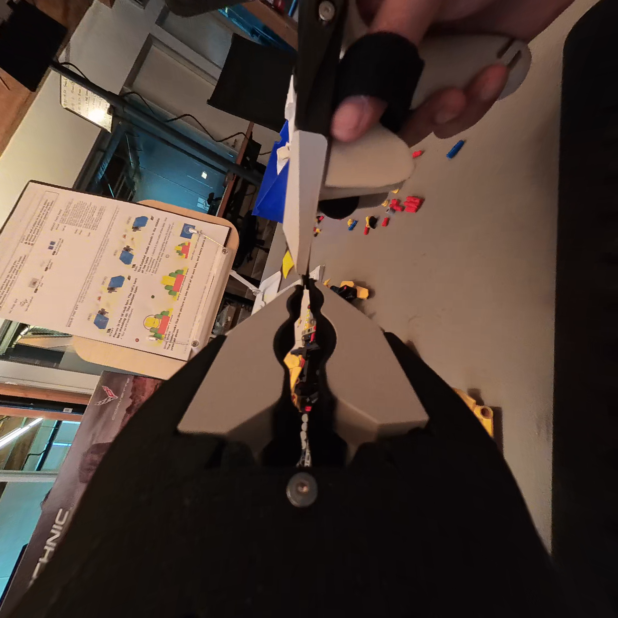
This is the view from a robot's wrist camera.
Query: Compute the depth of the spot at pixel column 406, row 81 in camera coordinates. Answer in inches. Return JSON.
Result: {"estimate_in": 4}
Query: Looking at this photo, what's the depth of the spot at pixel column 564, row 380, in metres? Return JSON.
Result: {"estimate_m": 0.12}
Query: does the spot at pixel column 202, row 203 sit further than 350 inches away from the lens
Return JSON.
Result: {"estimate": false}
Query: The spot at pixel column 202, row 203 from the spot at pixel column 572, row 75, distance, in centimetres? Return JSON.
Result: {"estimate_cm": 487}
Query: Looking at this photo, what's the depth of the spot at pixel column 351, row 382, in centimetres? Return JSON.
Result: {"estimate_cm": 8}
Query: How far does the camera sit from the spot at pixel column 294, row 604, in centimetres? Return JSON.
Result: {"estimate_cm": 4}
